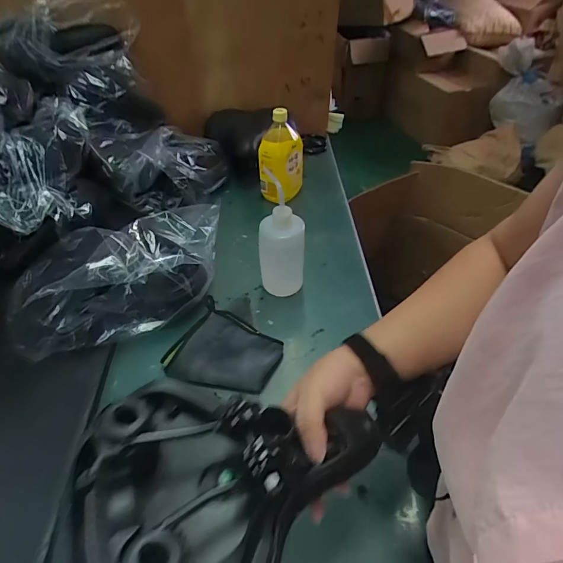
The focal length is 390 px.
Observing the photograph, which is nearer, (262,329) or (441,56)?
(262,329)

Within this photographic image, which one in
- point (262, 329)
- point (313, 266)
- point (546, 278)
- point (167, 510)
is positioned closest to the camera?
point (546, 278)

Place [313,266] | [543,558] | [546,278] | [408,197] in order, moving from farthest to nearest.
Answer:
[408,197] > [313,266] > [546,278] > [543,558]

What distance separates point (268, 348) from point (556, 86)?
211.8cm

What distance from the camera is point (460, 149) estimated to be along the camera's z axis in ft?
7.12

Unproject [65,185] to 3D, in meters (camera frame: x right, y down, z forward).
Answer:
(-0.403, -0.179, 0.724)

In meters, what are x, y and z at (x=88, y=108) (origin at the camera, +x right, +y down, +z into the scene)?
(-0.398, -0.355, 0.798)

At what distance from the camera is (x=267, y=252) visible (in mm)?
658

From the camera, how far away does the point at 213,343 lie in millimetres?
584

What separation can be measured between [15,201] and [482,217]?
1.12 m

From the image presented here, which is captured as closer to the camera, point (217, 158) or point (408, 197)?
point (217, 158)

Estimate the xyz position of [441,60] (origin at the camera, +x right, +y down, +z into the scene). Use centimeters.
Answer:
(99.2, -137.4, 241.2)

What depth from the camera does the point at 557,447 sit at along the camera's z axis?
0.577ft

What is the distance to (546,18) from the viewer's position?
1.96 meters

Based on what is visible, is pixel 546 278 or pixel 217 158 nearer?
pixel 546 278

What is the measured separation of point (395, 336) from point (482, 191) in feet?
2.71

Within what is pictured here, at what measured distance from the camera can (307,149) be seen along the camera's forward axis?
3.690 feet

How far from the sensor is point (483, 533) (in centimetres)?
20.4

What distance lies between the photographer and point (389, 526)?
1.507 ft

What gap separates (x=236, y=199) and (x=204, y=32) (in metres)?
0.45

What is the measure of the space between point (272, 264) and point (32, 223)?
1.392 ft

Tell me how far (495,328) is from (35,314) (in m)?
0.61

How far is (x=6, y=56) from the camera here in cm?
74.7
